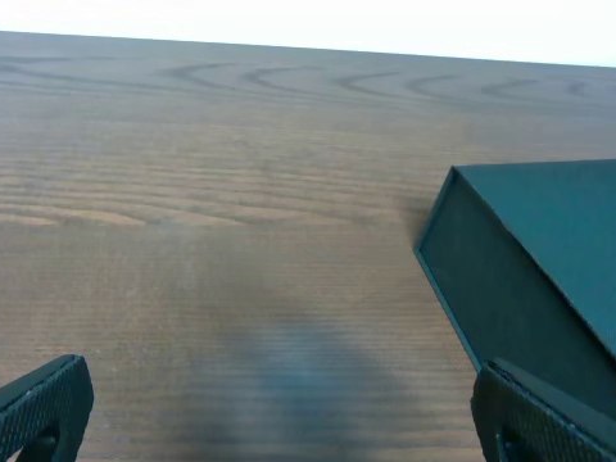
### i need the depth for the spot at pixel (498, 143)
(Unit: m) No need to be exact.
Around 0.46 m.

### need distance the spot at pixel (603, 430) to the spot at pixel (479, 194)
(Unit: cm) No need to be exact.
That's roughly 20 cm.

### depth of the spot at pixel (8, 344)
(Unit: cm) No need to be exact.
Maybe 22 cm.

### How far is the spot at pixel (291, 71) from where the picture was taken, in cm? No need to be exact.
About 52 cm from the camera.

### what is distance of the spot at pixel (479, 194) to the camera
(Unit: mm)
Its depth is about 247 mm.

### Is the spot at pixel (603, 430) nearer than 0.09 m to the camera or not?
Yes

